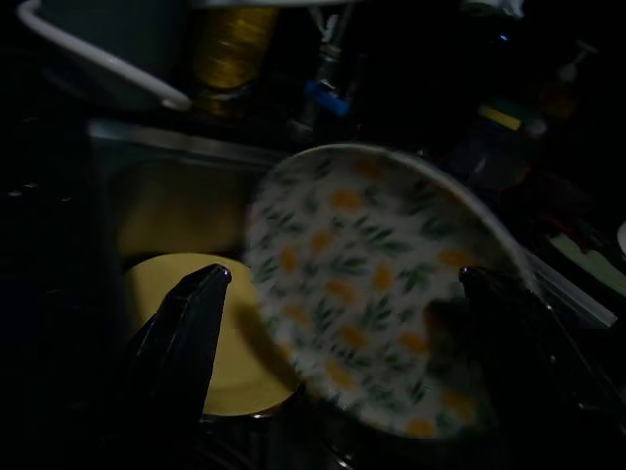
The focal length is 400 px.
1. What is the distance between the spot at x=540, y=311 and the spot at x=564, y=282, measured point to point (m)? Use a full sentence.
The 3D distance between the spot at x=540, y=311 and the spot at x=564, y=282 comes to 0.528 m.
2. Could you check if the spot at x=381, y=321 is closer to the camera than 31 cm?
Yes.
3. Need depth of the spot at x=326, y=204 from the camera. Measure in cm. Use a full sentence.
From where the picture was taken, the spot at x=326, y=204 is about 23.6 cm away.
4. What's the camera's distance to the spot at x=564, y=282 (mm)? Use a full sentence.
Measured from the camera, the spot at x=564, y=282 is 526 mm away.
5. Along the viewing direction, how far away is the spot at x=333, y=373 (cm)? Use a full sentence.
The spot at x=333, y=373 sits 27.5 cm from the camera.
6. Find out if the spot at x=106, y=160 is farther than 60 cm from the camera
No.
